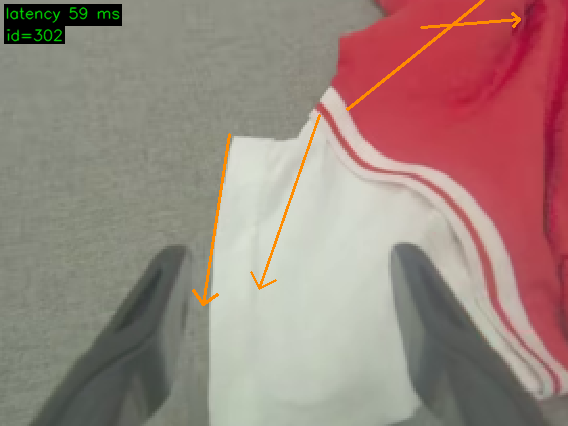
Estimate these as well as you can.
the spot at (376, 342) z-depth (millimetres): 173
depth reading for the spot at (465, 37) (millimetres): 241
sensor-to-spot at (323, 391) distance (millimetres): 167
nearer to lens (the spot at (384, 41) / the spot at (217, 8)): spot at (384, 41)
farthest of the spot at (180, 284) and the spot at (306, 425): spot at (306, 425)
